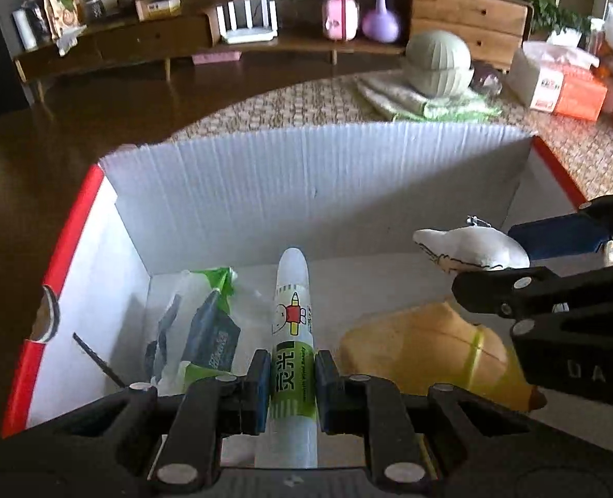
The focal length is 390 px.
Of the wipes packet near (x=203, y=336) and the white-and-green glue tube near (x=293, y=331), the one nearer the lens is the white-and-green glue tube.
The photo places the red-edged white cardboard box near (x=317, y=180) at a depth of 236 mm.
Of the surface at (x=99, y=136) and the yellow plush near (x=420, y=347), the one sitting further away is the surface at (x=99, y=136).
